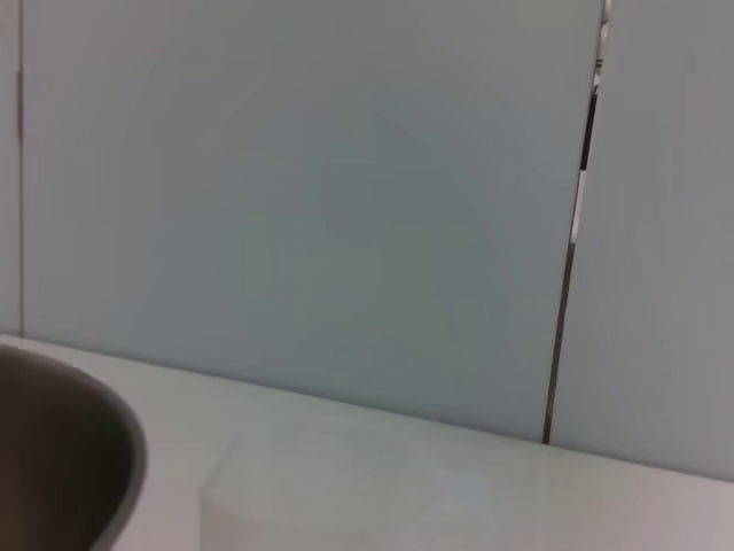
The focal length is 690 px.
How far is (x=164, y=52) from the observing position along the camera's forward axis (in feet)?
1.53

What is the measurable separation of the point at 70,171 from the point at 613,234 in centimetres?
37.5

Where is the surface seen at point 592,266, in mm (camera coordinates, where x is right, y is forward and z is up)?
(124, 398, 6)

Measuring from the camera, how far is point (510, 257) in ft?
1.35

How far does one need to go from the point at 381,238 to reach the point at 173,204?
0.502ft

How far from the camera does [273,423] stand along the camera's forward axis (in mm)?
426

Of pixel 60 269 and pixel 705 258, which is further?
pixel 60 269

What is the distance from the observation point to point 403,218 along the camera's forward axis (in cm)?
42.9

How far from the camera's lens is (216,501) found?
1.076 feet

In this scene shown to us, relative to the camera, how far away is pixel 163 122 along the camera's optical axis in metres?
0.48

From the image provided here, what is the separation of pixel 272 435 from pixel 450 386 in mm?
114

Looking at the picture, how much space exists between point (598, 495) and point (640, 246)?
13.8 centimetres

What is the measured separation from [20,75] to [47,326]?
0.19 meters

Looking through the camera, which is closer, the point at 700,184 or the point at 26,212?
the point at 700,184

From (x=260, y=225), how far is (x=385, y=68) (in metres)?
0.13

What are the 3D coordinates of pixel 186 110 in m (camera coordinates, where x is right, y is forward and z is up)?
(-0.126, 0.469, 0.112)

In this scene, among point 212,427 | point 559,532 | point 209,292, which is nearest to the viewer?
point 559,532

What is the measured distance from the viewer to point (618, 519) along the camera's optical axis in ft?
1.16

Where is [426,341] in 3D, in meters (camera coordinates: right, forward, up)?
(0.032, 0.438, -0.041)

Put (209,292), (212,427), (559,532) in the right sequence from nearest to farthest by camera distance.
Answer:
1. (559,532)
2. (212,427)
3. (209,292)

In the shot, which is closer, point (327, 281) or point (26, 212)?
point (327, 281)

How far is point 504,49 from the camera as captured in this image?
39.4 cm

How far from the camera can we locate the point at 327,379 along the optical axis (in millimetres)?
465
